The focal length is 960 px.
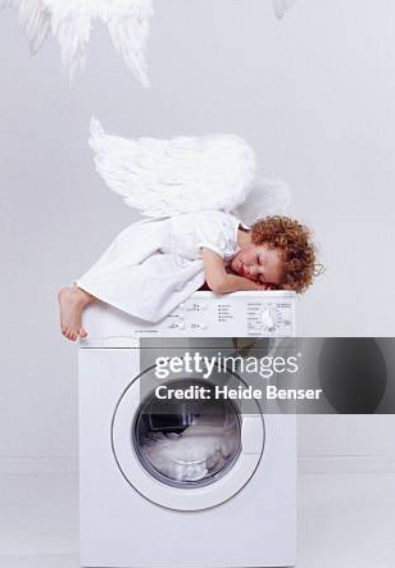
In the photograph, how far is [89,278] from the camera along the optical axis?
2448 millimetres

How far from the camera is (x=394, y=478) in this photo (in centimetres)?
379

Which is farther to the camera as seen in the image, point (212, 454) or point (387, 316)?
point (387, 316)

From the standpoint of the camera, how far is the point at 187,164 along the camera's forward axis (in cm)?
271

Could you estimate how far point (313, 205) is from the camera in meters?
3.79

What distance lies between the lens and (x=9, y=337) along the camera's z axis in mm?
3853

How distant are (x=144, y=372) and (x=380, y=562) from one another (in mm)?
898

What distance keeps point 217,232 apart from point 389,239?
1.47 metres

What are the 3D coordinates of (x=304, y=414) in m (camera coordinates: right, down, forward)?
(0.44, 0.53, 3.94)

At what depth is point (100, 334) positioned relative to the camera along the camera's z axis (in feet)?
8.08

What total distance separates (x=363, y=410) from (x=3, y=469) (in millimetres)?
1468

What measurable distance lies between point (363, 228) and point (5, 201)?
143 cm

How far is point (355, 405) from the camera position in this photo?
3871 millimetres

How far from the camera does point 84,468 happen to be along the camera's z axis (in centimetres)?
247

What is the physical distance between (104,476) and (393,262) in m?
1.78

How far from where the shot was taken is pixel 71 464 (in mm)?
3888

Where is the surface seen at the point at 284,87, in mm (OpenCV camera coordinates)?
(341, -773, 3752)

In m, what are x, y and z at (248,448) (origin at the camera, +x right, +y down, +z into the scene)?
(0.13, 0.42, 2.46)

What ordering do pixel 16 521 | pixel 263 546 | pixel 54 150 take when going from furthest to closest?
1. pixel 54 150
2. pixel 16 521
3. pixel 263 546

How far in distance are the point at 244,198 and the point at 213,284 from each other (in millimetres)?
371

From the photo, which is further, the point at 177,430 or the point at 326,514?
the point at 326,514

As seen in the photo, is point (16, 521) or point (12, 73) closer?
point (16, 521)

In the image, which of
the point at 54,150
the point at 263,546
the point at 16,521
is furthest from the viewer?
the point at 54,150
